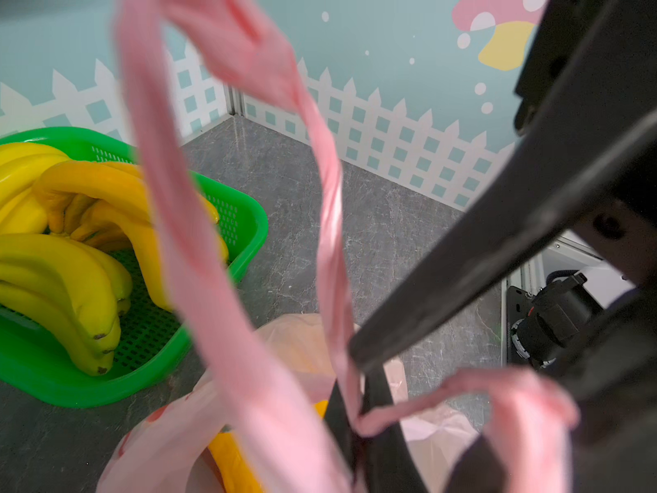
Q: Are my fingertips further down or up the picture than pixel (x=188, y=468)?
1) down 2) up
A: 2) up
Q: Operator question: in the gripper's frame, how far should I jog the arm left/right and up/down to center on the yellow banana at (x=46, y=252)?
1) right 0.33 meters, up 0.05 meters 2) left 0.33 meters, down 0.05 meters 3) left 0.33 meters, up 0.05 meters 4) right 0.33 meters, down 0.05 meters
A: 2) left 0.33 meters, down 0.05 meters
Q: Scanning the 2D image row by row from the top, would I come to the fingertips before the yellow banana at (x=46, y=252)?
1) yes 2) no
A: 2) no
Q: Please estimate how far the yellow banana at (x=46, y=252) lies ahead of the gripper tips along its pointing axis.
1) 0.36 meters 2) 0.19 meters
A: 2) 0.19 meters
